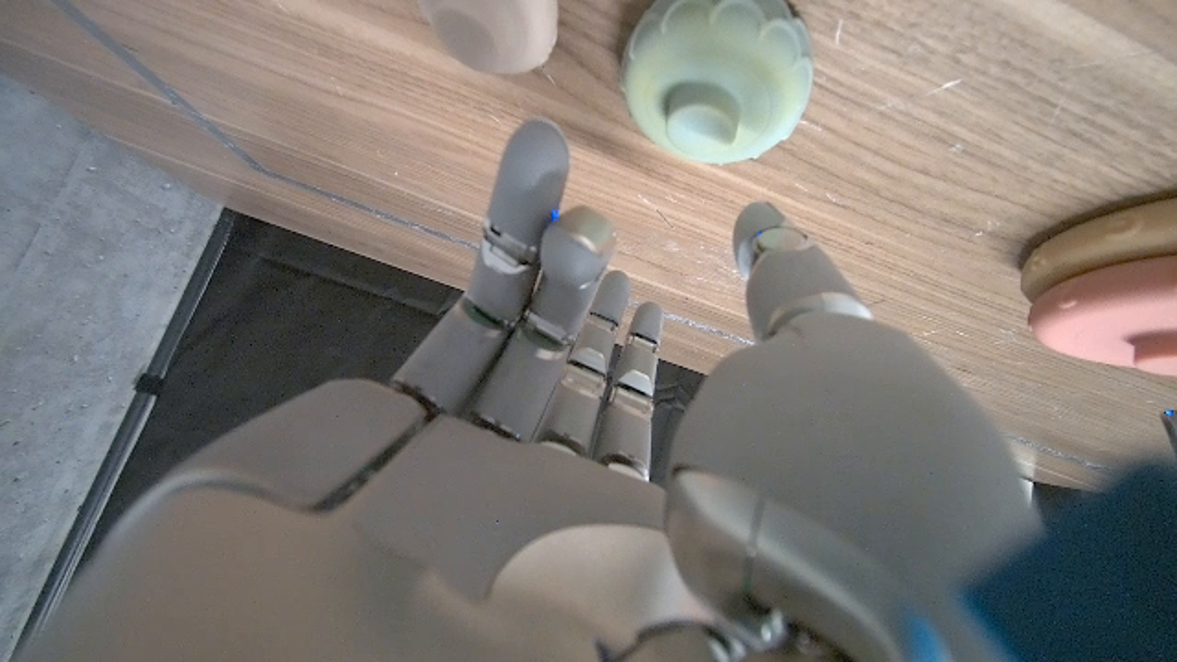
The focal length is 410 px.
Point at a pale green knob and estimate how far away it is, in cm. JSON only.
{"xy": [718, 67], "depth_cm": 12.7}
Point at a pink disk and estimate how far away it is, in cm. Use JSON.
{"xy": [1080, 322], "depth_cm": 16.3}
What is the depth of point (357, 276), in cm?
65.5
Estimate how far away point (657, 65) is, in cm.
13.2
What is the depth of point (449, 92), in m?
0.21
